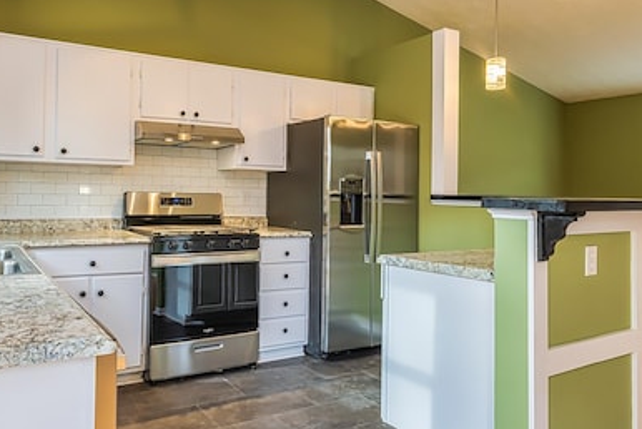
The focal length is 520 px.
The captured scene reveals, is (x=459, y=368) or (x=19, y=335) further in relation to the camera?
(x=459, y=368)

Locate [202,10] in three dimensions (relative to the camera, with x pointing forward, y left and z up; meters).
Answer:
(3.97, 0.96, 1.63)

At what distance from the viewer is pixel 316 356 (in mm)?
3987

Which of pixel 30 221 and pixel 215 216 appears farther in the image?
pixel 215 216

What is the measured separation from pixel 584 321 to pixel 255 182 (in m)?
2.78

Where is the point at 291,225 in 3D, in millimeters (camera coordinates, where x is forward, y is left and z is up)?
(4159, 252, -83)

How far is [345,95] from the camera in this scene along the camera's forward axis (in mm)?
4521

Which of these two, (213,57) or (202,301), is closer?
(202,301)

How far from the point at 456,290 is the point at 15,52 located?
283 centimetres

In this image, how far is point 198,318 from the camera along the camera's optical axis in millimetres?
3371

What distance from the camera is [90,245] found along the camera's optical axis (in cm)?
294

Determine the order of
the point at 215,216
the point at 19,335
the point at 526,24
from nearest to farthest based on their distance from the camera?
the point at 19,335, the point at 215,216, the point at 526,24

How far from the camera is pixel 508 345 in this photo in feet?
6.71

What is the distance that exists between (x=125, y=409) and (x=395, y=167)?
8.63ft

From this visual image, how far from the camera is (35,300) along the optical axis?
48.5 inches

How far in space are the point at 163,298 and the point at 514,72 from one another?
15.6ft

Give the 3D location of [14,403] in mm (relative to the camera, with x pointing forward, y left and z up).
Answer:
(887, 561, -346)

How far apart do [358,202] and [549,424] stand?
222 cm

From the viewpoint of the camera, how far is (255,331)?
3.65m

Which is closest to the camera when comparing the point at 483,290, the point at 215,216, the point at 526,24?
the point at 483,290

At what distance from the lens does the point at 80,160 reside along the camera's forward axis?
3179 mm

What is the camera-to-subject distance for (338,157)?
153 inches

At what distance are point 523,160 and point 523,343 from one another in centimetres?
461
